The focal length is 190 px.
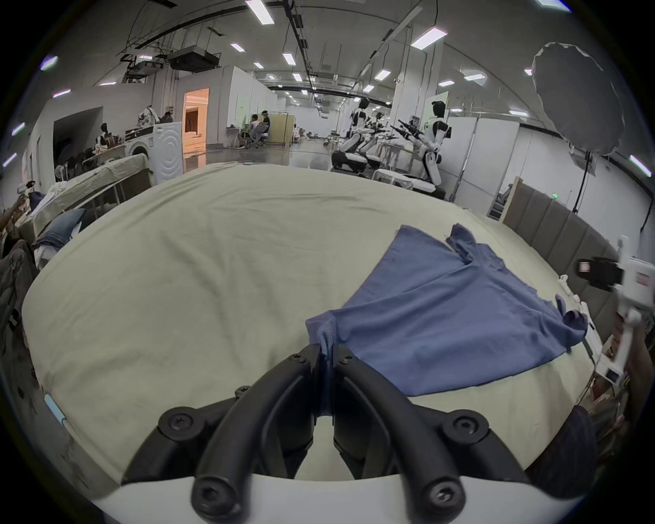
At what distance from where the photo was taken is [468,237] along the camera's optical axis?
43.0 cm

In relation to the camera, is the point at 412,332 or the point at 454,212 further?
the point at 454,212

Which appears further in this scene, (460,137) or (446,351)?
(460,137)

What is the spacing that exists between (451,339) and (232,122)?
308.97 inches

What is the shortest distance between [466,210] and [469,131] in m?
3.001

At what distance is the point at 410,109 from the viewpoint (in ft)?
13.907

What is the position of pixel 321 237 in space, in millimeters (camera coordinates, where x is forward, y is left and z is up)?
(356, 12, 47)

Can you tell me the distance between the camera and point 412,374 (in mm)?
148

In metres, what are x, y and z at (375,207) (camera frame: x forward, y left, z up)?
(0.558, -0.144, 0.168)

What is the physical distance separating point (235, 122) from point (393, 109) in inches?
211.55

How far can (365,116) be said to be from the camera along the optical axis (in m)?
2.932

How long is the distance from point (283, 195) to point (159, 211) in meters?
0.344

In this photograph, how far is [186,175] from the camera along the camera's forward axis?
0.637m

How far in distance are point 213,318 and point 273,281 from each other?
0.298ft

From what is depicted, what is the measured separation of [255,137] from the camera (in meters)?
5.418

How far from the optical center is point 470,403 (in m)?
0.124

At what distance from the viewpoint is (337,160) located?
3.476 metres

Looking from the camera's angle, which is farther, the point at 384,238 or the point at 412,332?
the point at 384,238

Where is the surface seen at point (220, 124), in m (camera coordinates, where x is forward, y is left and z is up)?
(4.857, 3.686, 4.774)

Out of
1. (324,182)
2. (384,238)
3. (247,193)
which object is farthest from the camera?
(324,182)

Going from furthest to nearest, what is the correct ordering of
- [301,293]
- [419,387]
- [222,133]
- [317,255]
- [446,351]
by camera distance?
[222,133] → [317,255] → [301,293] → [446,351] → [419,387]

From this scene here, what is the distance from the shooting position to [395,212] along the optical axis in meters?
0.556

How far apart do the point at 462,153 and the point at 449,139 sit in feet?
2.091
